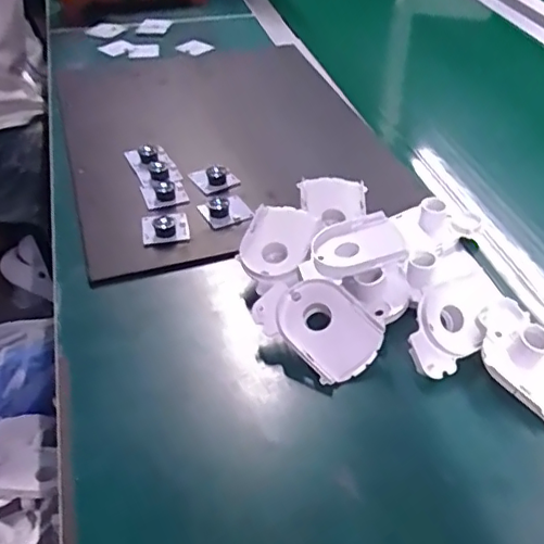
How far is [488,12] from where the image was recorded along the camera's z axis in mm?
1267

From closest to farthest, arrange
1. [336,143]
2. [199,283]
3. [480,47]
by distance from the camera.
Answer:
[199,283], [336,143], [480,47]

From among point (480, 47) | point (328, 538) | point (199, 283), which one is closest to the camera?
point (328, 538)

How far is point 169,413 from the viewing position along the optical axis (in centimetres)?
48.5

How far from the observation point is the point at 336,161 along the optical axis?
121.0cm

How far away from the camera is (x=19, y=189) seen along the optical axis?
1.116 m

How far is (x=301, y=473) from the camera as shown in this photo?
0.469 meters

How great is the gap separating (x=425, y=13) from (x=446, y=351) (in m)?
1.071

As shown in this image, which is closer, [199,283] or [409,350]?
[409,350]

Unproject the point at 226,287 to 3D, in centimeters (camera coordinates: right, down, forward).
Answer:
(-4.3, 1.5, 60.2)

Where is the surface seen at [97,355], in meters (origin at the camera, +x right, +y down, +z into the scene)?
(-0.142, 0.068, 0.526)

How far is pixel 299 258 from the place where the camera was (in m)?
0.564

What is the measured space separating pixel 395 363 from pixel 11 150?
0.824 meters

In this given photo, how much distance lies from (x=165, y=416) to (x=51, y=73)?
2.054 ft

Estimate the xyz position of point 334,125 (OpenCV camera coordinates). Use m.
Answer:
(0.116, -0.268, 1.152)

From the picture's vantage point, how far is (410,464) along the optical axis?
1.504ft

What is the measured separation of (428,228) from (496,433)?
0.230 m

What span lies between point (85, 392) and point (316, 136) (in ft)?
2.574

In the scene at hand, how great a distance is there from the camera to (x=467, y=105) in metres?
1.383

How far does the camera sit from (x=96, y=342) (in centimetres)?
53.7

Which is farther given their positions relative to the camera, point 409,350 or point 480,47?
point 480,47

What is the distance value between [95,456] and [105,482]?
21 millimetres

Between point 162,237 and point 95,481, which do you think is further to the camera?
point 162,237
